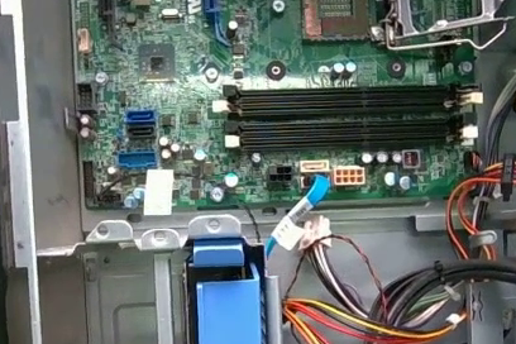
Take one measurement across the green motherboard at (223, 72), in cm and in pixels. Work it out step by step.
Actual span ≈ 24.3 cm
Edge pixels: (76, 72), (473, 72)
Apparent span = 473 - 76 = 397 px
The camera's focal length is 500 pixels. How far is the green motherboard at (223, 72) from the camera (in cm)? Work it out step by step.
Distance from the camera = focal length × actual span / apparent span = 500 × 24.3 / 397 = 30.6 cm
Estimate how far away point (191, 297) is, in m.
0.168
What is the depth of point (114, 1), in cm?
29.5
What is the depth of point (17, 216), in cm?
15.1
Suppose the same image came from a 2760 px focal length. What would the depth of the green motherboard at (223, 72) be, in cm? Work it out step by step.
Distance from the camera = focal length × actual span / apparent span = 2760 × 24.3 / 397 = 168.9 cm
